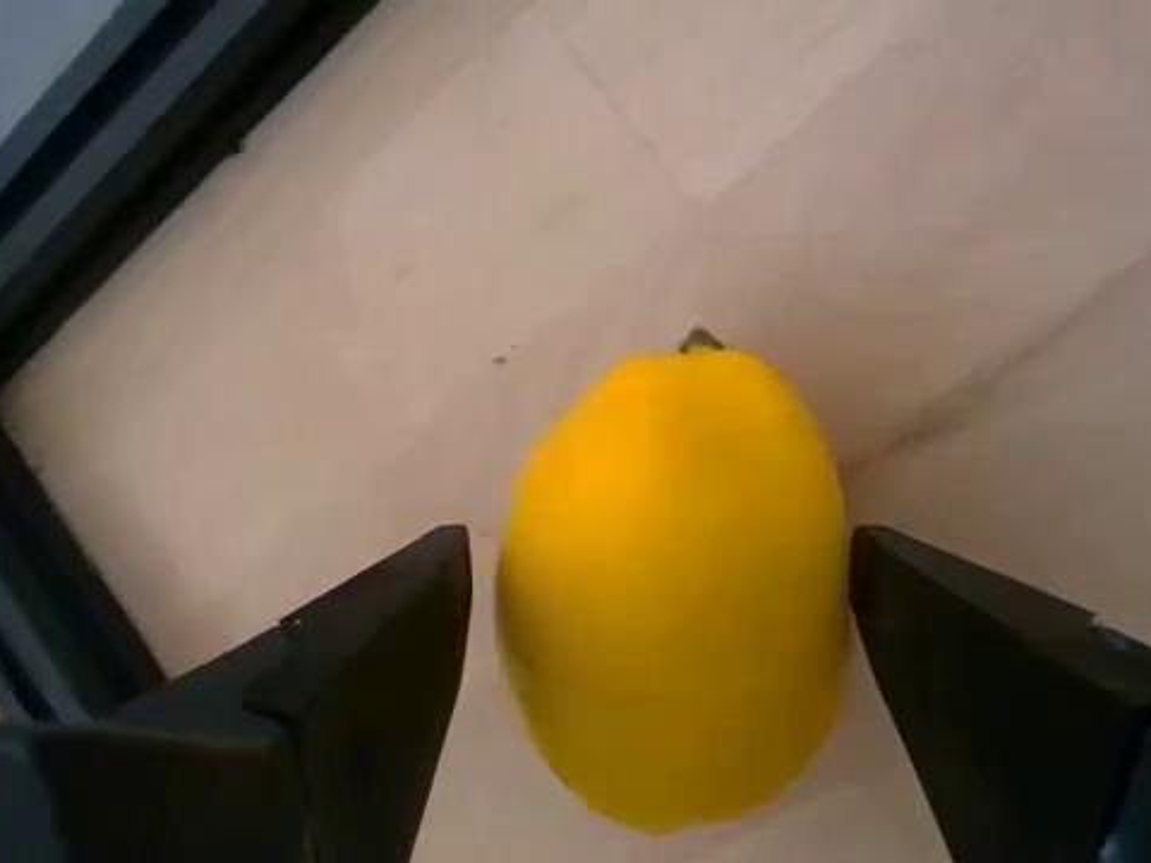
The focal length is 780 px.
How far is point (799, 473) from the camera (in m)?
0.089
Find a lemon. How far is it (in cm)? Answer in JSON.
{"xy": [677, 576], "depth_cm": 8.6}
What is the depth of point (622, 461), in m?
0.088
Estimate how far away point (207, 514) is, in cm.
15.7
